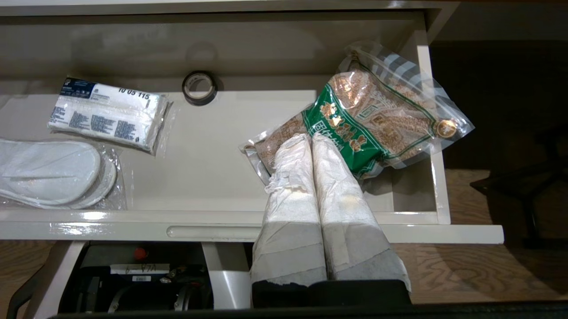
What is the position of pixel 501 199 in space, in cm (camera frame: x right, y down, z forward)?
(64.7, 10.5, 86.4)

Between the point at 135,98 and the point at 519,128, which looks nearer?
the point at 135,98

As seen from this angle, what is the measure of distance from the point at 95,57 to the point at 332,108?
408mm

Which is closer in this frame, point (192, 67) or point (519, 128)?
point (192, 67)

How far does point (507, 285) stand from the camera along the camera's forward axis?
0.833 metres

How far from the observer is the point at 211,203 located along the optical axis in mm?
492

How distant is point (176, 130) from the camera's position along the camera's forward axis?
52.1 centimetres

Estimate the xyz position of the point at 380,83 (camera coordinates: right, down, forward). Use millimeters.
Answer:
(131, -115, 405)

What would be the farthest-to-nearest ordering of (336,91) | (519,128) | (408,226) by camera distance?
(519,128), (336,91), (408,226)

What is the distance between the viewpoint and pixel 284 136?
450mm

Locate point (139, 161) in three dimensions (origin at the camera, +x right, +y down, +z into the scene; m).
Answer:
(-0.268, -0.004, 0.511)

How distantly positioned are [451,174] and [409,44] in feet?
2.028

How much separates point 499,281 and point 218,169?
87.6cm

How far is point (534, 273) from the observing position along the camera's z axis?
84.2 cm

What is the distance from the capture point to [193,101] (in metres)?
0.520

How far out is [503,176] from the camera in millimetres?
760

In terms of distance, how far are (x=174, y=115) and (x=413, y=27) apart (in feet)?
1.368

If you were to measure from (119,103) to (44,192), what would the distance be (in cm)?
18.6

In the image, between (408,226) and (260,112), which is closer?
(408,226)

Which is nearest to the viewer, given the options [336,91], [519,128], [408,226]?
[408,226]

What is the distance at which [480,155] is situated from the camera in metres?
0.884

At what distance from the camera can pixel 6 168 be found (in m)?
0.473
